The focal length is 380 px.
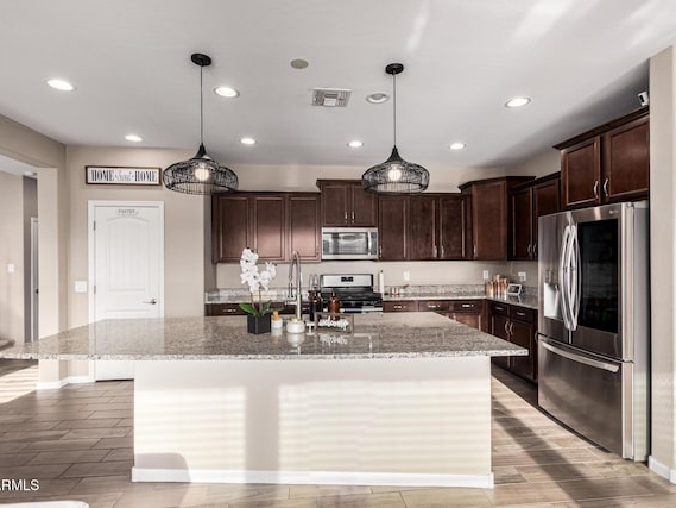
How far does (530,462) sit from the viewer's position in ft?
8.51

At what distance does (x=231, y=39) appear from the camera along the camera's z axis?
2.24 meters

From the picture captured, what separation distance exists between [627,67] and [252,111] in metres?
2.78

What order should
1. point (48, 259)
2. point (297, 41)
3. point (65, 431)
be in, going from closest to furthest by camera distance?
1. point (297, 41)
2. point (65, 431)
3. point (48, 259)

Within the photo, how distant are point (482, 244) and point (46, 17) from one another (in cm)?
475

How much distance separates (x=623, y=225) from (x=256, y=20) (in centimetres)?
261

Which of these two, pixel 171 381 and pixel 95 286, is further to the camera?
pixel 95 286

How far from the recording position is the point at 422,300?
4.90m

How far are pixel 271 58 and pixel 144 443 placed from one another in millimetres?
2542

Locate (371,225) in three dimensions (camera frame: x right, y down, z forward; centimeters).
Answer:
(44, -38, 508)

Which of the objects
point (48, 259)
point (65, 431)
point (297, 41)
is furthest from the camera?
point (48, 259)

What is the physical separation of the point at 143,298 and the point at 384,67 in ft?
11.9

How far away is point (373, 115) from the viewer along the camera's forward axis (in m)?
3.43

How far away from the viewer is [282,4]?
193 cm

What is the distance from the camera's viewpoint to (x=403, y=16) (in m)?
2.03

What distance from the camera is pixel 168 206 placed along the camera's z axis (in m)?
4.43

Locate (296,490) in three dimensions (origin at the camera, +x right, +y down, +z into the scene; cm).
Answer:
(-25, 141, 227)

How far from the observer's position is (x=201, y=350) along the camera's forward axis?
206 centimetres

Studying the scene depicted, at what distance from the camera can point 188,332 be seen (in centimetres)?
252

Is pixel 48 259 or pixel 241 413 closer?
pixel 241 413

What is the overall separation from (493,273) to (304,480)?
4196mm

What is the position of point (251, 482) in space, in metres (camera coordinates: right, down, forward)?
(-0.53, 1.40, 2.35)
